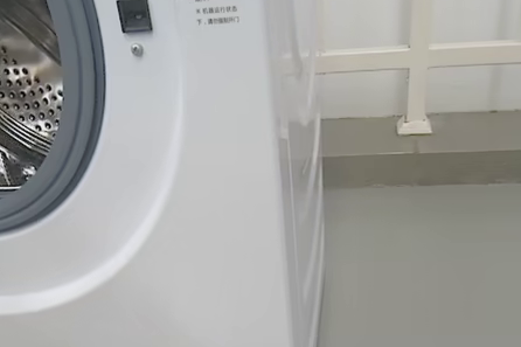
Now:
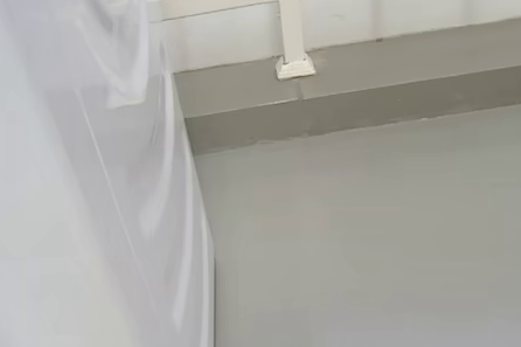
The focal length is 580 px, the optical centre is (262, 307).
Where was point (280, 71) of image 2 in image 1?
[401, 128]
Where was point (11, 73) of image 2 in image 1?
[260, 90]
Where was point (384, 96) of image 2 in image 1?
[492, 160]
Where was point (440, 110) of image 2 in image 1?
out of view
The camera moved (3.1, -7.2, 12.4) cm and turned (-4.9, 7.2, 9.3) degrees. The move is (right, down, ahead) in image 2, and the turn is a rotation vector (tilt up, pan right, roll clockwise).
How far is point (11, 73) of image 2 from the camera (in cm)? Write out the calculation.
Match in image 1: (260, 90)
Lens distortion: small
Corrected for the turn = (260, 90) rotated by (4.9, -7.2, -9.3) degrees = (144, 38)
Shift in x = 144 - 11 = 133 px
Pixels from centre = 144 - 262 = -118 px
Depth = (focal length * move right - pixels from centre * move ahead) / shift = (580 * 3.1 - (-118) * 12.4) / 133 = (1798 - (-1463.2)) / 133 = 3261.2 / 133 = 24.5 cm
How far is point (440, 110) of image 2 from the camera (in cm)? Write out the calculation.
Match in image 1: out of view, so can't triangulate
Estimated depth: about 105.0 cm
